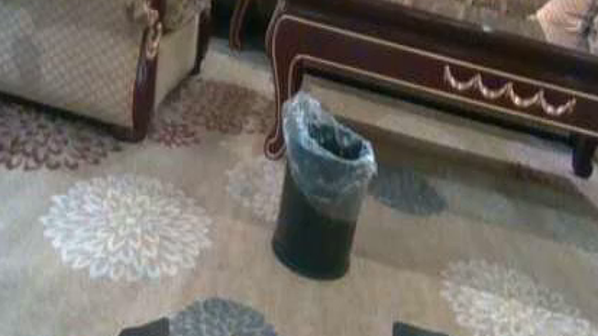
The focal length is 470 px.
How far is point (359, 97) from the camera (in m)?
2.74
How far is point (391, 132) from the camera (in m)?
2.35
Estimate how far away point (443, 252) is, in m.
1.51
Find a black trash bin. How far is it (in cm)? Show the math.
Location: (330, 171)
Edges: (284, 184), (365, 190)
Size in pixels = √((365 − 284)² + (190 − 184)²) = 81 px
Real size ≈ 21.3 cm
Depth = focal length × real size / size in pixels = 470 × 21.3 / 81 = 123.6 cm
